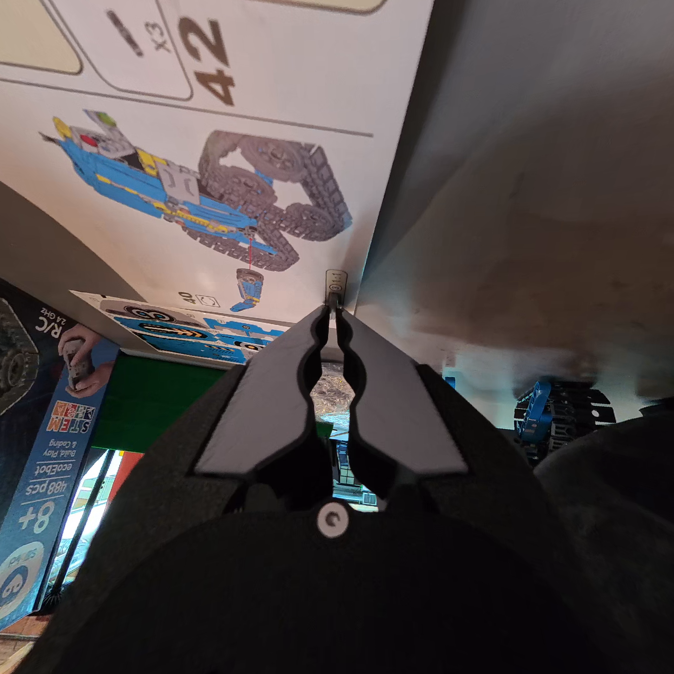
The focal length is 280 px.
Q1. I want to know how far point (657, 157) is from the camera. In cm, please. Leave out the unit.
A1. 7.0

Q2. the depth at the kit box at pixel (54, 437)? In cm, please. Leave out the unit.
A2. 23.0

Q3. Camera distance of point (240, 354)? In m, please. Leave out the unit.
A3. 0.276

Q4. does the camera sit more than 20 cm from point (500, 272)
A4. No.

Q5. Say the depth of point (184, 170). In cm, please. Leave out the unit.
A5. 7.8

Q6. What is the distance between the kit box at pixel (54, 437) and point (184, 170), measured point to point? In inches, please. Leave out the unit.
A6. 10.7

